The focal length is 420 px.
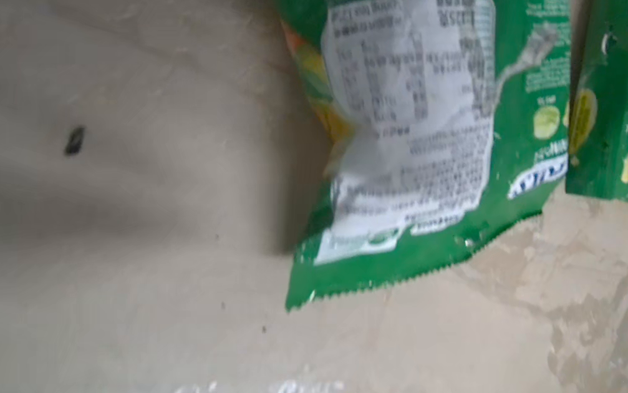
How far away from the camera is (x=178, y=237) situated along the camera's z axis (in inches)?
5.41

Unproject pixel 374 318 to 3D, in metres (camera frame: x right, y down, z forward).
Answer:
(0.025, 0.045, 0.167)

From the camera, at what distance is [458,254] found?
15.7 centimetres

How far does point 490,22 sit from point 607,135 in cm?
9.6

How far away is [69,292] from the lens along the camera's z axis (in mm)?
130

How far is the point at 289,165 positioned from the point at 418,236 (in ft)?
0.16

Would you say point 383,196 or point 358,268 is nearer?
point 383,196

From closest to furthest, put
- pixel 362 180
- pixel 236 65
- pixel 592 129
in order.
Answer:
pixel 362 180 → pixel 236 65 → pixel 592 129

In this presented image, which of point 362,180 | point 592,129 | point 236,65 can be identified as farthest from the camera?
point 592,129

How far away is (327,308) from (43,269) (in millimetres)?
85

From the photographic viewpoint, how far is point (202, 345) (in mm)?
145

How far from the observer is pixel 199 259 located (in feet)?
0.46

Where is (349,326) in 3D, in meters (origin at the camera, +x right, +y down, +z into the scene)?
(0.015, 0.047, 0.163)

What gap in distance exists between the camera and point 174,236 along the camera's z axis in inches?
5.39

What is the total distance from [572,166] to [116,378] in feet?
0.62

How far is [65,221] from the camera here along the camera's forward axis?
0.417 feet

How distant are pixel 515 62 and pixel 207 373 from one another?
0.14m

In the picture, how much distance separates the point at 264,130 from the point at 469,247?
0.09 metres

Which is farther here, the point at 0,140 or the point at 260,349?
the point at 260,349

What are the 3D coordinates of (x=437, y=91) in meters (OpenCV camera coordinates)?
(0.034, -0.027, 0.109)

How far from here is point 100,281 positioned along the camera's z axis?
5.20 inches

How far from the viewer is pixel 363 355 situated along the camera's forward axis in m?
0.17
